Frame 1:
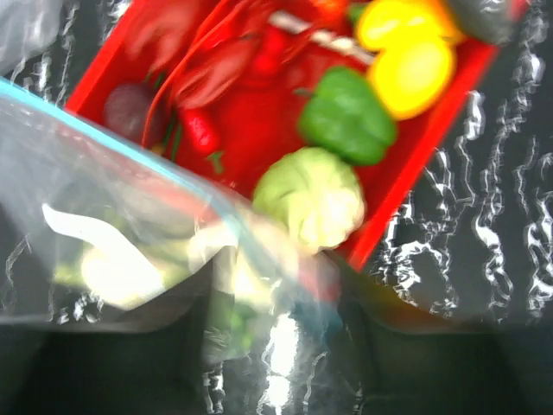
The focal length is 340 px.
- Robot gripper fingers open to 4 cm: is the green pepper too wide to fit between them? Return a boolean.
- True
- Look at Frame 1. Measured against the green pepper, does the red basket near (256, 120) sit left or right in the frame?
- Left
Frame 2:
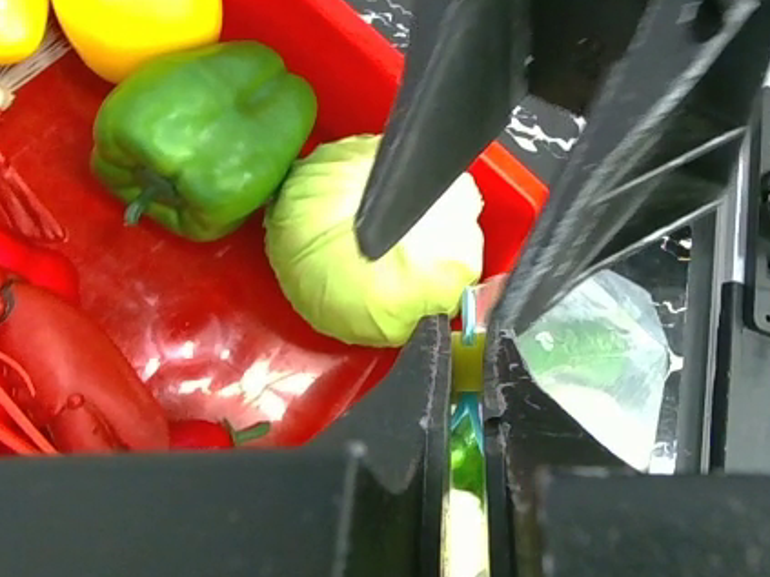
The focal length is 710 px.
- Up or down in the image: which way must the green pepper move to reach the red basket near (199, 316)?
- Down
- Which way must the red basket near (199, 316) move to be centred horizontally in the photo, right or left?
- Right
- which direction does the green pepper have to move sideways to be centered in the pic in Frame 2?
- Right
